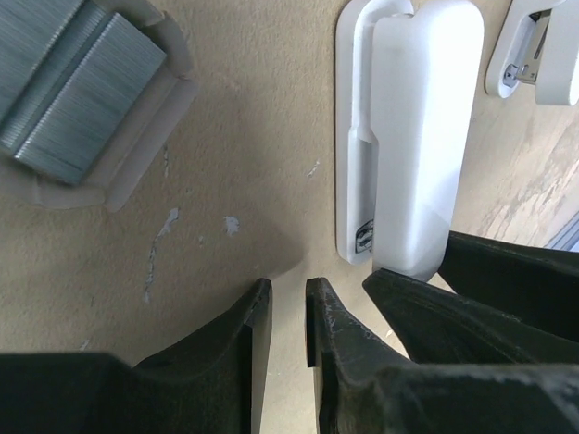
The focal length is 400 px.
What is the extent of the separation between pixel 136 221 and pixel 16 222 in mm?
26

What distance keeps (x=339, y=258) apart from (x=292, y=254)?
0.106ft

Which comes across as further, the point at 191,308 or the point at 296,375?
the point at 296,375

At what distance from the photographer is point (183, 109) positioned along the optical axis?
10.4 centimetres

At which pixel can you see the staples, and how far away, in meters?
(36, 77), 0.076 meters

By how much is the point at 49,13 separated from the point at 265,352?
10.0 centimetres

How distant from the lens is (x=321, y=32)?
4.78 inches

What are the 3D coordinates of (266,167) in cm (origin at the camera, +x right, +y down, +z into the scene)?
(-0.7, -1.6, 12.9)

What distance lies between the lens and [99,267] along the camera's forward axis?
10.7cm

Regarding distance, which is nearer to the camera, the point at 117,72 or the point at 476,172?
the point at 117,72

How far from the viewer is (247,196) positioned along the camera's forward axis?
12.9 cm

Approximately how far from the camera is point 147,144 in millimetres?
101

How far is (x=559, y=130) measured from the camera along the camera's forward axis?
0.314 meters

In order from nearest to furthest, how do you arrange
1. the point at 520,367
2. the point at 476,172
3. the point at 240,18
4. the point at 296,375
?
the point at 520,367 < the point at 240,18 < the point at 296,375 < the point at 476,172

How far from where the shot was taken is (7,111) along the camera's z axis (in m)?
0.075

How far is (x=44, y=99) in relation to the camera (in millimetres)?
78

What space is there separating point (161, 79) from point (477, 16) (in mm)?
85

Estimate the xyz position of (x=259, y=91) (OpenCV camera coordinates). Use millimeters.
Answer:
(-8, -36, 116)
